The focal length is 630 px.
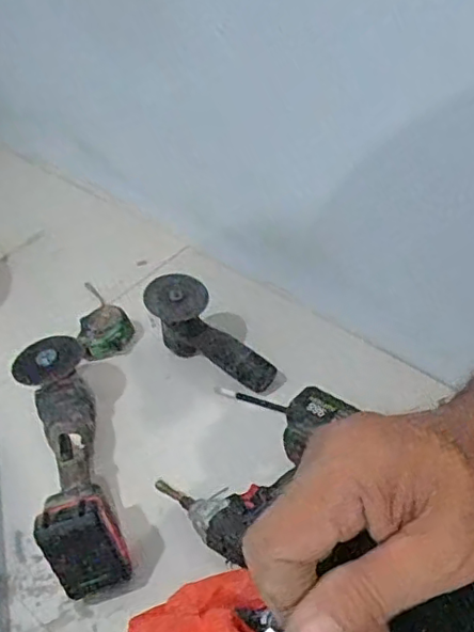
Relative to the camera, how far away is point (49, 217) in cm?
158.2

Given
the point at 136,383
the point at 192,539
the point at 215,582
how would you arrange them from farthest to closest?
the point at 136,383 > the point at 192,539 > the point at 215,582

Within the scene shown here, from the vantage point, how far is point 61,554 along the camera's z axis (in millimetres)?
701

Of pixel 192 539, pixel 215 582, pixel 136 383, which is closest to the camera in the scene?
pixel 215 582

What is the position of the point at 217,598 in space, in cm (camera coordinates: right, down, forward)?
(-2.3, 31.1, 65.2)

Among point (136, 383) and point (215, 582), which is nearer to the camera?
point (215, 582)

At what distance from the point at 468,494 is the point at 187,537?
632 mm

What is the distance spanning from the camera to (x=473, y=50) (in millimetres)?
581

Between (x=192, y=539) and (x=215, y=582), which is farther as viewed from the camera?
(x=192, y=539)

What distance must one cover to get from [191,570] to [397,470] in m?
0.613

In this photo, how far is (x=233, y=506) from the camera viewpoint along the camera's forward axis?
728 mm

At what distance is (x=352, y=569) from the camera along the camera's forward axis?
21.4cm

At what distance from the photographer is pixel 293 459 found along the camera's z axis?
77.5cm

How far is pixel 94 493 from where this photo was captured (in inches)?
28.79

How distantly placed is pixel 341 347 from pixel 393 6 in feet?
1.751

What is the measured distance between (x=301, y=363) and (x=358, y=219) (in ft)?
0.861

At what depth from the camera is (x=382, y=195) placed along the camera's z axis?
2.533ft

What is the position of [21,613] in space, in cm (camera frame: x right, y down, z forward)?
(-26.2, 36.2, 73.5)

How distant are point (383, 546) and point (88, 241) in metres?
1.053

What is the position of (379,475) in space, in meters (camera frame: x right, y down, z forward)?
(0.050, 0.056, 0.211)

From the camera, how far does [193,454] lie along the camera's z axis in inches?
34.62

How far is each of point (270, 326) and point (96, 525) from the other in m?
0.453
